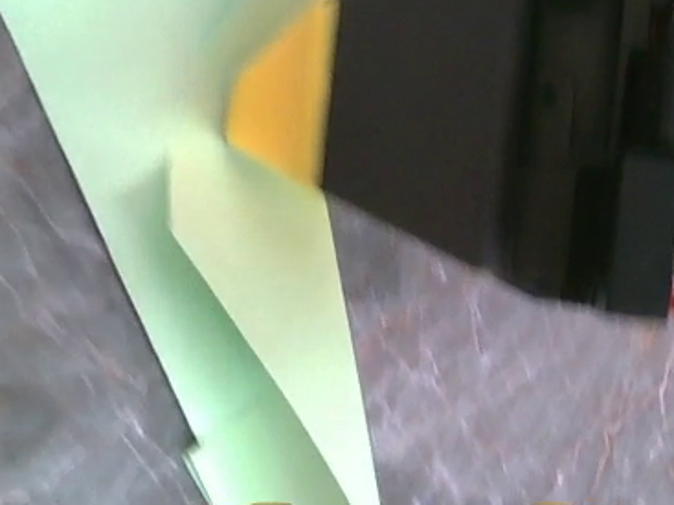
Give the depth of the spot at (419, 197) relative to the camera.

123 millimetres

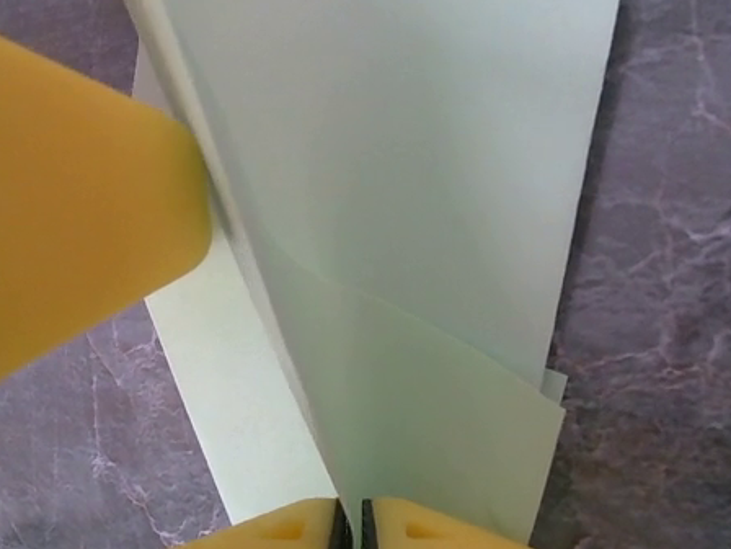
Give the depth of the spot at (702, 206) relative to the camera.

73 millimetres

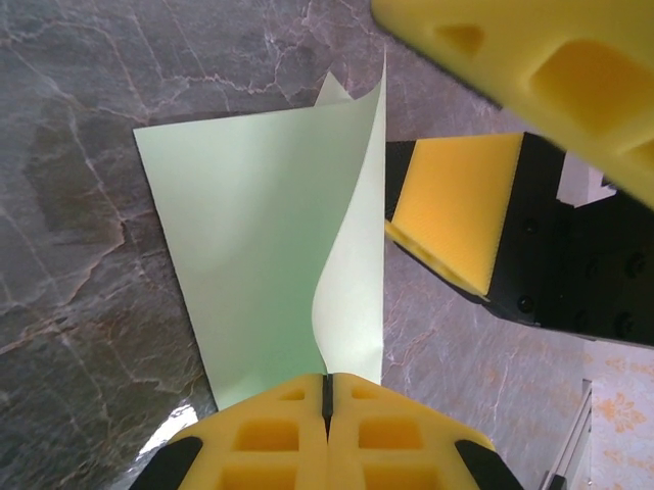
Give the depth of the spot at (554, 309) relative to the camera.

125 millimetres

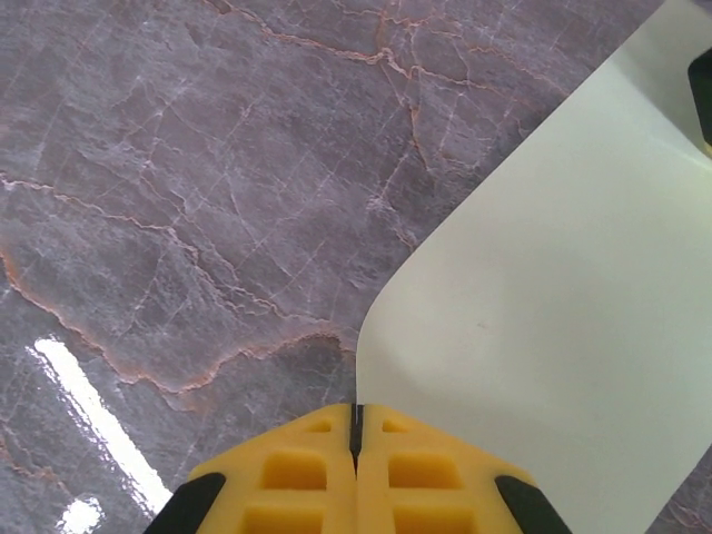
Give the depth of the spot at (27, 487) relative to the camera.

110 millimetres

